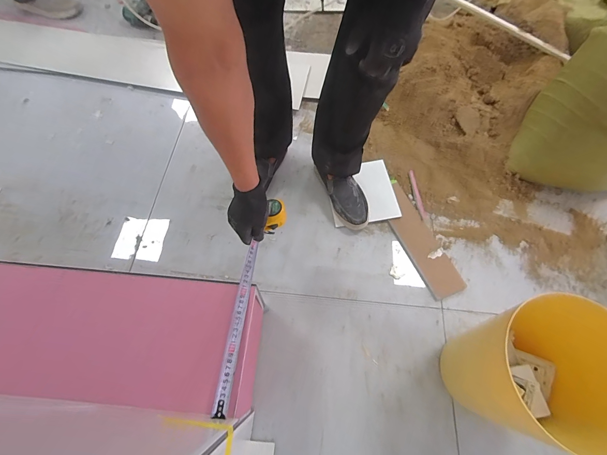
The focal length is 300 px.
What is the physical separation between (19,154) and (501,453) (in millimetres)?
1420

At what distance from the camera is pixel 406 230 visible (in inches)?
32.13

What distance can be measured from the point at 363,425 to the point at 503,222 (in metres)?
0.66

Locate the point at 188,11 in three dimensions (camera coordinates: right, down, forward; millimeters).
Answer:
(-100, -187, 256)

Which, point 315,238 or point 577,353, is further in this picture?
point 315,238

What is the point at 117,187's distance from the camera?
2.778ft

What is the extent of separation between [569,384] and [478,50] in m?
1.00

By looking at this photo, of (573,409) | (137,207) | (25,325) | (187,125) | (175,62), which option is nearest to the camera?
(175,62)

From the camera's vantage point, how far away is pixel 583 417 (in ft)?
1.59

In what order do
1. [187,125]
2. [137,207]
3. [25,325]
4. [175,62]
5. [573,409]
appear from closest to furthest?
[175,62], [573,409], [25,325], [137,207], [187,125]

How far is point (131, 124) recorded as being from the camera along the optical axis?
3.155ft

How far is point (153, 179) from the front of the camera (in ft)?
2.84

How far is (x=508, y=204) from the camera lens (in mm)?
866

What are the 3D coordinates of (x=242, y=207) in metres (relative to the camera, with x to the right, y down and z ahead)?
(-0.106, -0.035, 0.521)

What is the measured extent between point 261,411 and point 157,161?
73.9 centimetres

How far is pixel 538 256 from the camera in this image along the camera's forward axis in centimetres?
79.6

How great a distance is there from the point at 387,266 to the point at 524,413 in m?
0.41

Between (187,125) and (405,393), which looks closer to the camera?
(405,393)

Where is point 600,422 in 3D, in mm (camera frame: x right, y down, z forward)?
(460, 303, 459)

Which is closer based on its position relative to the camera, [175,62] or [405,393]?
[175,62]

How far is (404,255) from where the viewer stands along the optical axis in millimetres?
790

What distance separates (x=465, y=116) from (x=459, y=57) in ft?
0.84

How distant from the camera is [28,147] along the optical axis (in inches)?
34.73
